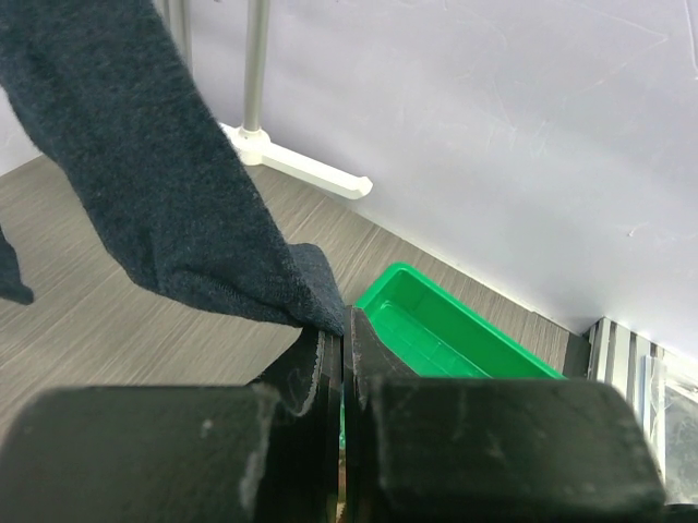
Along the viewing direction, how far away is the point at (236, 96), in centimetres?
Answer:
64.6
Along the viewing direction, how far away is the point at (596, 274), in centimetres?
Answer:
56.3
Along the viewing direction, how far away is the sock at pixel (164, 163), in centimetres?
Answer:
11.6
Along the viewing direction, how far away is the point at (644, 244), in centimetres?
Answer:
50.7
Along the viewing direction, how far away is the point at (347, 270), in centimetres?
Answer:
54.5
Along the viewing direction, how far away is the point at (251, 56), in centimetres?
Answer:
50.6
